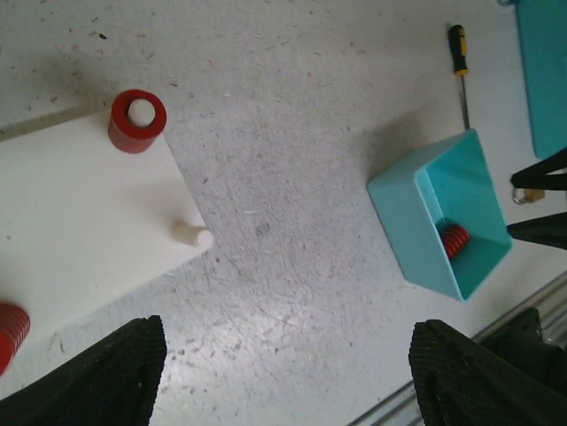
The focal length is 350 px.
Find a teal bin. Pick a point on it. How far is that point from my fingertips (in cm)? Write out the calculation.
Where the fingertips would meet: pixel (291, 339), depth ≈ 9.5 cm
Teal bin: pixel (439, 186), depth ≈ 40.2 cm
Forward = object depth − fingertip depth = 40.2 − 9.5 = 30.7 cm
Right of the fingertips ≈ 17.5 cm
Down from the fingertips ≈ -6.9 cm
Total distance = √(forward² + right² + down²) = √(30.7² + 17.5² + (-6.9)²) = 36.0 cm
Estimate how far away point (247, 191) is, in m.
0.301
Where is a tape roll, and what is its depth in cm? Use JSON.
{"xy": [130, 138], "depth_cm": 19.7}
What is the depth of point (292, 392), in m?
0.321
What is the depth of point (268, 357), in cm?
30.9
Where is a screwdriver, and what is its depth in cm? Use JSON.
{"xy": [457, 42], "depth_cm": 42.8}
